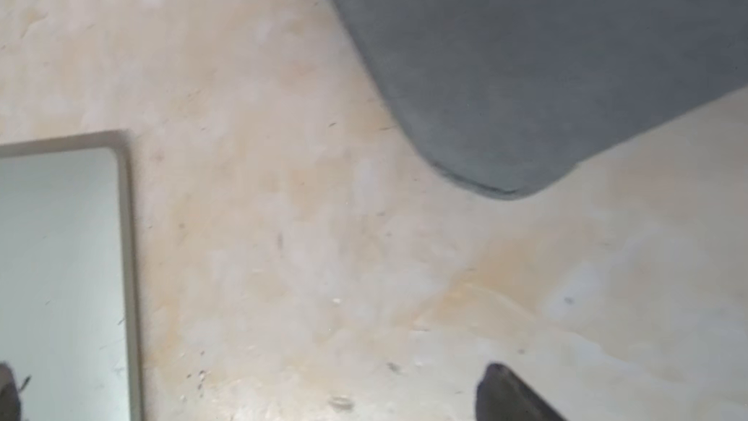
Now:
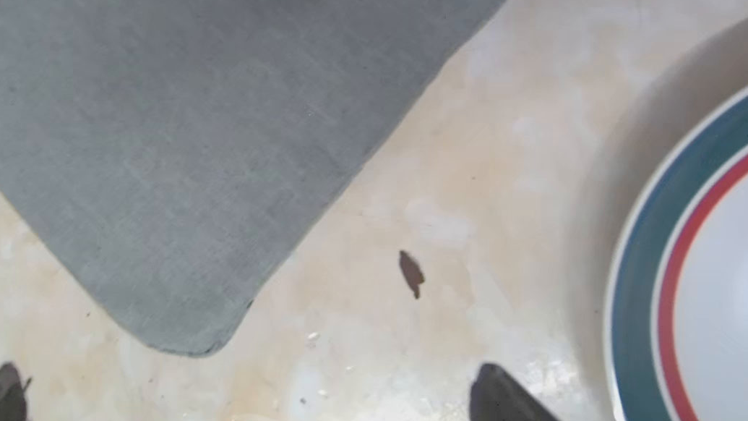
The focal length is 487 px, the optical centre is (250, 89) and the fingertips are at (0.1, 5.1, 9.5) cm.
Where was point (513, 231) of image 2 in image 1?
out of view
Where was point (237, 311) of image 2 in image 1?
[579, 160]
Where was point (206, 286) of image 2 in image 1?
[550, 119]
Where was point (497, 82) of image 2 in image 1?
out of view
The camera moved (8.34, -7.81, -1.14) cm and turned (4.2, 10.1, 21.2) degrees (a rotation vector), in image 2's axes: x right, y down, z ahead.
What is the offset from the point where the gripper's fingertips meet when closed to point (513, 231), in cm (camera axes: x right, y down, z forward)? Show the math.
Match in image 1: out of view, so can't triangulate
Depth: about 18.0 cm
Right of the camera: about 9.7 cm
Down from the camera: about 4.9 cm
From the fingertips = (right, down, depth) - fingertips = (9.7, 4.9, 18.0) - (0.1, 5.1, 9.5) = (9.6, -0.2, 8.5) cm
Between the fingers? no
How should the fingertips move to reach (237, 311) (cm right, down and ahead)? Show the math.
Match in image 1: (579, 160)
Lens distortion: small
Without the rotation = (579, 160) rotated by (-4.2, -10.1, -21.2) degrees = (478, 89)
Disparity in x = 478 - 237 = 241 px
Pixels from centre = 478 - 250 = 228 px
Depth = (focal length * move right - pixels from centre * move ahead) / disparity = (487 * 8.34 - 228 * (-1.14)) / 241 = (4061.58 - (-259.92)) / 241 = 4321.5 / 241 = 17.9 cm
Right of the camera: about -0.5 cm
Down from the camera: about 7.6 cm
From the fingertips = (right, down, depth) - fingertips = (-0.5, 7.6, 17.9) - (0.1, 5.1, 9.5) = (-0.6, 2.5, 8.4) cm
Between the fingers? no
